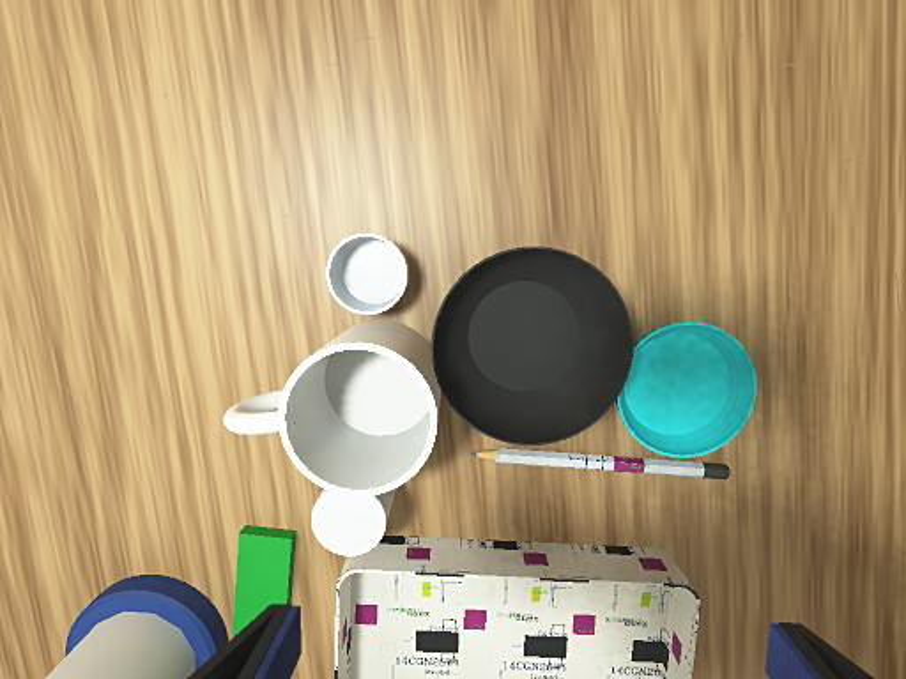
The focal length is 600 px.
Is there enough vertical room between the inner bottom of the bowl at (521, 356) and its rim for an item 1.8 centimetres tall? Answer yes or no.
yes
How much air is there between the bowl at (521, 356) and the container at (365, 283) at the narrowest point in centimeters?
2.1
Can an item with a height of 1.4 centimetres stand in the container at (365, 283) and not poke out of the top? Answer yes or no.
yes
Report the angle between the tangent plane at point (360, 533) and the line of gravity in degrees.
90
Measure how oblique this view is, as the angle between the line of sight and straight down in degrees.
9
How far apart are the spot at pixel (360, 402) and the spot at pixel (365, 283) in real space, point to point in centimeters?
6.8
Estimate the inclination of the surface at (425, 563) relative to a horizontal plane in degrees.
89
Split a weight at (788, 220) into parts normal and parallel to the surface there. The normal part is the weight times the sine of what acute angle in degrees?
90
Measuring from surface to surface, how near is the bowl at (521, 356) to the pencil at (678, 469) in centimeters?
2.8
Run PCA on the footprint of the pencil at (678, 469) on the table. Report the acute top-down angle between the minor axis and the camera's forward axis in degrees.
4
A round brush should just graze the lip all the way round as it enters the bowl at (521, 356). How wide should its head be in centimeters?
9.6
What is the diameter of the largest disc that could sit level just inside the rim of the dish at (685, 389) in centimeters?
7.2
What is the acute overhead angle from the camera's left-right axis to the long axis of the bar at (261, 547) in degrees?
84
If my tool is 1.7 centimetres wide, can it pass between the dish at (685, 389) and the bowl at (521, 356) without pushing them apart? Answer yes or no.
no
